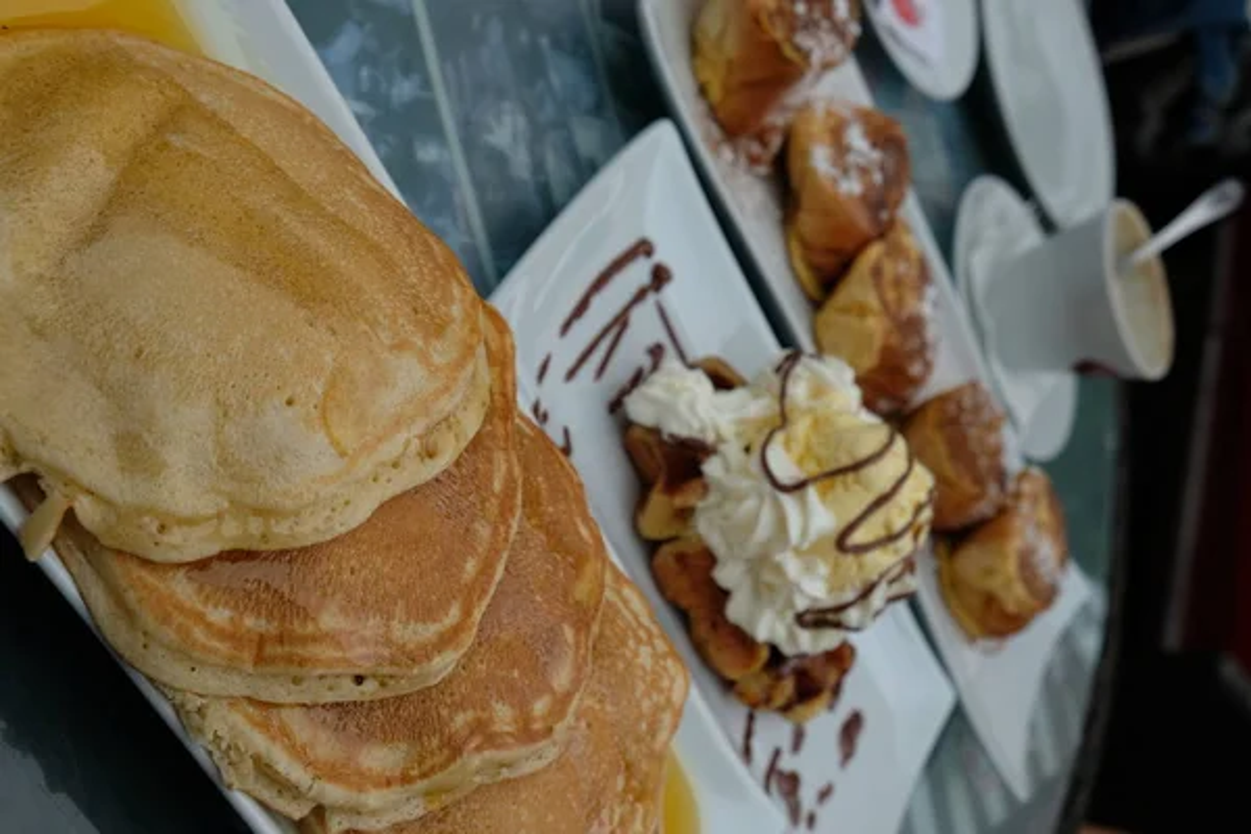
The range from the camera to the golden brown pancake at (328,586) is 18.2 inches.
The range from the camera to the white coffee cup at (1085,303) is 31.4 inches.
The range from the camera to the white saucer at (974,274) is 33.2 inches.
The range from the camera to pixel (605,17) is 26.4 inches.
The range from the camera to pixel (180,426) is 17.2 inches.
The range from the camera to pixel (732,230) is 27.4 inches.
